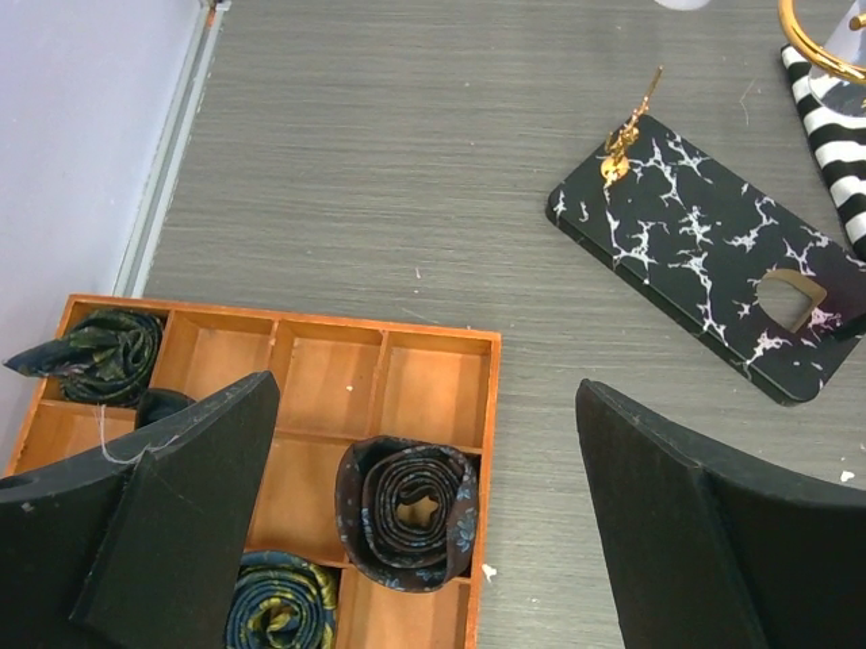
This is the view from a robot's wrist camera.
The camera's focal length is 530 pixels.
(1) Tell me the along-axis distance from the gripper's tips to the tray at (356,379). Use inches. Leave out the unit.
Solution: 6.3
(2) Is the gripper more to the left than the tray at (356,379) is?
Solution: Nope
